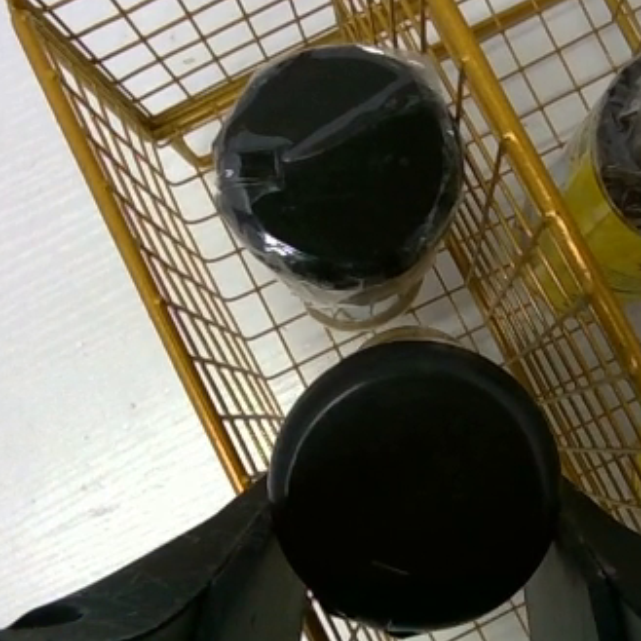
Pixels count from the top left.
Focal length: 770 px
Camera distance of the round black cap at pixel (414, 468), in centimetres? 11.1
